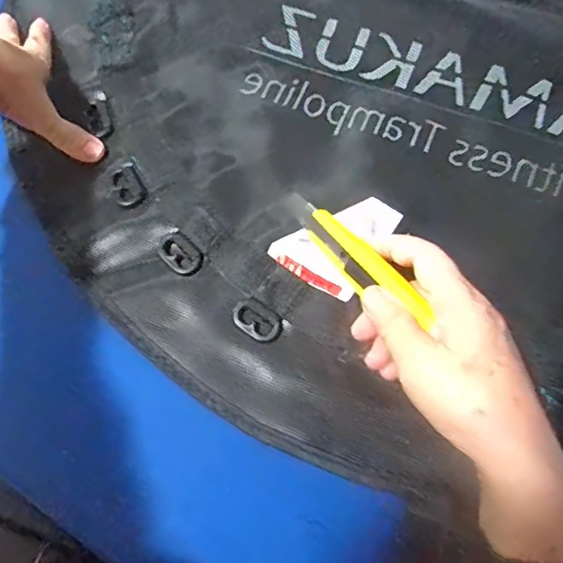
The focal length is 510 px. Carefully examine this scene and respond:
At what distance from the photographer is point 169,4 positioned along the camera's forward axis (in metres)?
0.487

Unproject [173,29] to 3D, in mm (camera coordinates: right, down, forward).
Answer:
(-102, -239, 483)

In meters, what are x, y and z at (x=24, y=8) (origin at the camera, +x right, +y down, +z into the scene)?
(-0.259, -0.275, 0.514)

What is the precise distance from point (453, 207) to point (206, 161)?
0.725 ft

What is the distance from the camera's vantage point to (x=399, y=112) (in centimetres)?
45.8

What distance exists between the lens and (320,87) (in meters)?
0.474

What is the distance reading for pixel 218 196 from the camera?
0.446 meters

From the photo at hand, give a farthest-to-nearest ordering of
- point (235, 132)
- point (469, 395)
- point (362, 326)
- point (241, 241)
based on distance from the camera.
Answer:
1. point (235, 132)
2. point (241, 241)
3. point (362, 326)
4. point (469, 395)

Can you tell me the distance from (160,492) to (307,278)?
0.694 feet

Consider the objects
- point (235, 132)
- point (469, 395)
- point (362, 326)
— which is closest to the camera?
point (469, 395)

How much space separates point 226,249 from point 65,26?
0.944 ft

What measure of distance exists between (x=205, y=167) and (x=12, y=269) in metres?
0.187

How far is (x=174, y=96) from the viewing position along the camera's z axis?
0.472 meters

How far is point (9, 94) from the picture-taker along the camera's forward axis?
0.394 m

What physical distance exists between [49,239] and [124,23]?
22.3 cm

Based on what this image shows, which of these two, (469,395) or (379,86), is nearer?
(469,395)

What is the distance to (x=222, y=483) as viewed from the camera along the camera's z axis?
0.414 metres

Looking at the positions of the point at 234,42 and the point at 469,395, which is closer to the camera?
the point at 469,395

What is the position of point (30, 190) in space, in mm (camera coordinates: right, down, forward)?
(-220, -80, 447)

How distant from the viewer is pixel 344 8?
0.487m

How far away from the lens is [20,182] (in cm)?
44.7

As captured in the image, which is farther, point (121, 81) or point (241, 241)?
point (121, 81)
